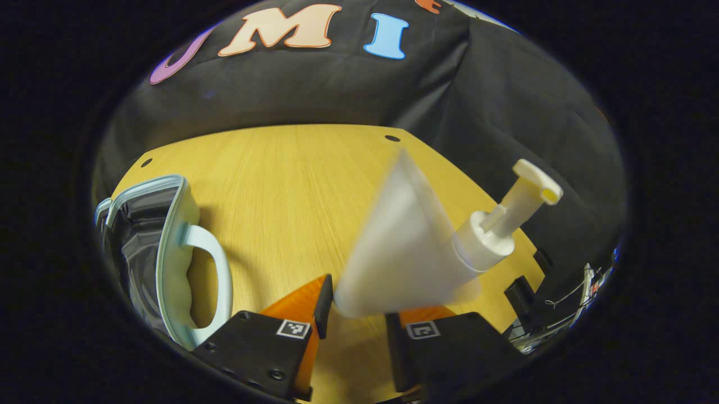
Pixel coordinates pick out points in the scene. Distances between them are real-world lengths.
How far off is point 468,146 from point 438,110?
225 mm

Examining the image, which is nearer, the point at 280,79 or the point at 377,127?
the point at 280,79

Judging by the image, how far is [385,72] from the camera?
1.469ft

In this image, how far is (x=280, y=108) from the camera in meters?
0.438

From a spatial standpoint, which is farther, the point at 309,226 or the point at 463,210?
the point at 463,210

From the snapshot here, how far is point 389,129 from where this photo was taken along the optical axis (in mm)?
612

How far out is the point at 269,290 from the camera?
0.490 ft

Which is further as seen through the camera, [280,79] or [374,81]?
[374,81]

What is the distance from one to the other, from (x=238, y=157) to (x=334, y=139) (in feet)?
0.813

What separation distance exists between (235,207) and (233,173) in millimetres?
108

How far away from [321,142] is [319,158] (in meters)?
0.095

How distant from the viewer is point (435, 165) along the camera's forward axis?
1.443 ft

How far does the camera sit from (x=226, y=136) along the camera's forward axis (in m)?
0.381

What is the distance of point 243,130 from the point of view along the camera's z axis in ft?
1.385

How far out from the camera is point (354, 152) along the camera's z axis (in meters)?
0.404

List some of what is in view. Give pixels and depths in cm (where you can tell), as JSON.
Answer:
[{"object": "wooden table", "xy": [291, 185], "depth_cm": 27.7}, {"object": "white pump bottle", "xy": [409, 247]}, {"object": "light-blue suitcase", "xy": [168, 252]}]

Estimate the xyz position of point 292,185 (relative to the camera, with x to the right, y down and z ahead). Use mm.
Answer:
(-108, -37, 278)

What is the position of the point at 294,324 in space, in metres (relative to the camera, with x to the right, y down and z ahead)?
(-0.032, 0.067, 0.066)
